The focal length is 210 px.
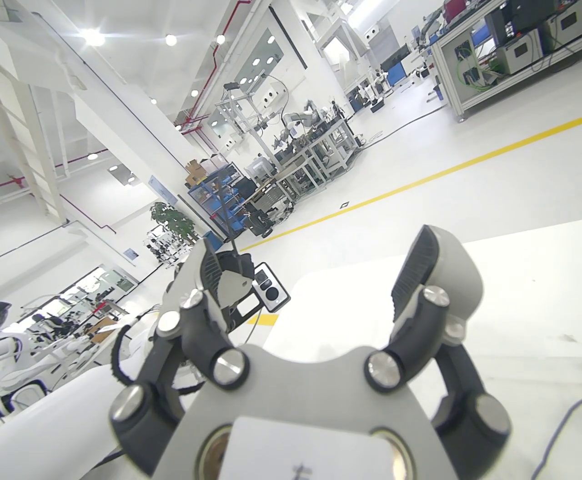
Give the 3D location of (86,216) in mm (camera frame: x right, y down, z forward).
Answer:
(-5841, -207, 5336)

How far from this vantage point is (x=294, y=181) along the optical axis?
4.310 metres

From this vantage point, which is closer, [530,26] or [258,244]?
[530,26]

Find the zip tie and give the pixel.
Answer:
[227, 214]

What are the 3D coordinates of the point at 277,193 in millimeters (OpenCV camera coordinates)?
(-655, -648, 4313)

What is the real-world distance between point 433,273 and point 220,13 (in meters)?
6.491

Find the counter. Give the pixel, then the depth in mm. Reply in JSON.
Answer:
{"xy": [522, 282], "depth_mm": 286}

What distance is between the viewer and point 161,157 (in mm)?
4424

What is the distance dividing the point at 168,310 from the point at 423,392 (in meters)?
0.324

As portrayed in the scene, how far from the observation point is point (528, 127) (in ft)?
5.362

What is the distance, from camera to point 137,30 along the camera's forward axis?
3856 mm

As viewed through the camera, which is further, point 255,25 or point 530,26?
point 255,25

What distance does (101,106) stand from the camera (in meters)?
3.857

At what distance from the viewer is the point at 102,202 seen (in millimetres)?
5527

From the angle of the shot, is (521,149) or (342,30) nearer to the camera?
(521,149)

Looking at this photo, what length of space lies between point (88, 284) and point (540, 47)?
9070mm

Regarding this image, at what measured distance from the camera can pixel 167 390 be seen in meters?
0.064

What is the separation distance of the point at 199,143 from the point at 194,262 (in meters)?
7.657

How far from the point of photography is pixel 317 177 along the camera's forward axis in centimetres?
420.8
